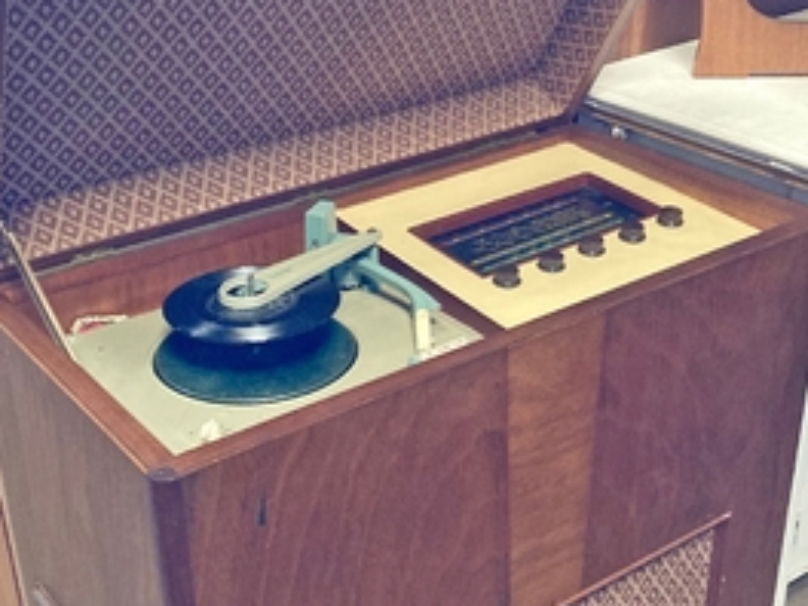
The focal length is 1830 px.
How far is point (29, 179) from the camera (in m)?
1.733
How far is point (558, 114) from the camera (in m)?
2.104
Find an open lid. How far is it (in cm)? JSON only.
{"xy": [280, 19], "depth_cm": 175.8}
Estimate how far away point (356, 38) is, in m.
1.843
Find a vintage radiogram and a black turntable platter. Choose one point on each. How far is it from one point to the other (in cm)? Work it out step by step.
Vintage radiogram: pixel (356, 356), depth ≈ 168.0 cm
Black turntable platter: pixel (252, 341), depth ≈ 161.9 cm
Gap across the image ≈ 9.3 cm
Depth gap = 168.0 - 161.9 = 6.1 cm
Total distance = √(gap across the image² + depth gap²) = √(9.3² + 6.1²) = 11.1 cm
